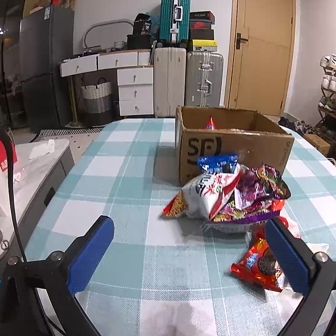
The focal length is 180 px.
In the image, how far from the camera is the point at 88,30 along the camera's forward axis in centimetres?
177.6

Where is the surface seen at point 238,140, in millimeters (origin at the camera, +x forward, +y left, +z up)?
(306, -127, 51)

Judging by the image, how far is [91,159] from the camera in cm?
48.8

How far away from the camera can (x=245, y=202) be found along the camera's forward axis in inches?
10.47

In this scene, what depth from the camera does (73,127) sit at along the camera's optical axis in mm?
2094

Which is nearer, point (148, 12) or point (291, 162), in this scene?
point (291, 162)

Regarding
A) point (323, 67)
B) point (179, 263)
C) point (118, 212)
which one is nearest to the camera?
point (179, 263)

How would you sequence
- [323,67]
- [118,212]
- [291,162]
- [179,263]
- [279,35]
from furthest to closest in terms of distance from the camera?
1. [279,35]
2. [323,67]
3. [291,162]
4. [118,212]
5. [179,263]

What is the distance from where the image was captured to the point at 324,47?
4.548 ft

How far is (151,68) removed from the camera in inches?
69.08

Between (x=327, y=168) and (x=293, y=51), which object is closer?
(x=327, y=168)

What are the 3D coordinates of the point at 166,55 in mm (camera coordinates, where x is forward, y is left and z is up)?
(1659, 45, 1184)

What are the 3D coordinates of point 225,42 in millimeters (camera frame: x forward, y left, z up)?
(2037, -767, 1806)

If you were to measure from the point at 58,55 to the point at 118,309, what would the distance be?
249.3 cm

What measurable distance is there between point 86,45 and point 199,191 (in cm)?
266.6

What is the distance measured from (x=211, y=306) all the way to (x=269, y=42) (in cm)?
312.0

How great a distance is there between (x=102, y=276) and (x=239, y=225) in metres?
0.22

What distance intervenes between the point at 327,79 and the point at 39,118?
3.88 metres

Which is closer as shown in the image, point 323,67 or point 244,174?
point 244,174

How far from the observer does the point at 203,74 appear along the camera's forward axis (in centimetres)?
174.3

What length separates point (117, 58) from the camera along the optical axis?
65.37 inches

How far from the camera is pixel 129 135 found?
0.62 meters

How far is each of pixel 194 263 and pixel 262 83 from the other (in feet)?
9.69
